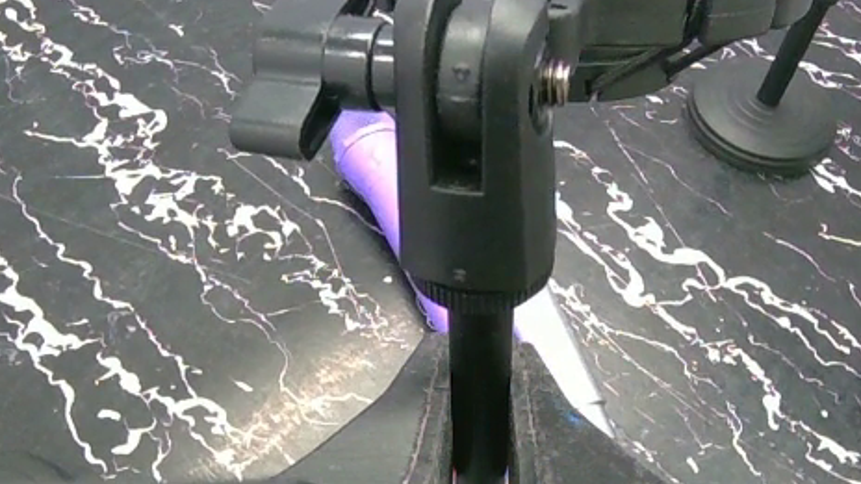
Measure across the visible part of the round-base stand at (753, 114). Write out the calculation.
True size ~ 10.5 cm
Edges: (689, 90), (830, 144)
Size in the image = sqrt((830 - 689)**2 + (144 - 90)**2) = 151 px
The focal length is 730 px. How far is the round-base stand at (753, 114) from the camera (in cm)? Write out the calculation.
Depth = focal length * true size / size in the image = 730 * 10.5 / 151 = 50.8 cm
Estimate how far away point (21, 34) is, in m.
0.538
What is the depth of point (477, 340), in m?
0.109
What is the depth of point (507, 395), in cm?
11.9
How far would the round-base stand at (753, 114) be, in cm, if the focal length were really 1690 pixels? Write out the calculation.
Depth = focal length * true size / size in the image = 1690 * 10.5 / 151 = 117.5 cm
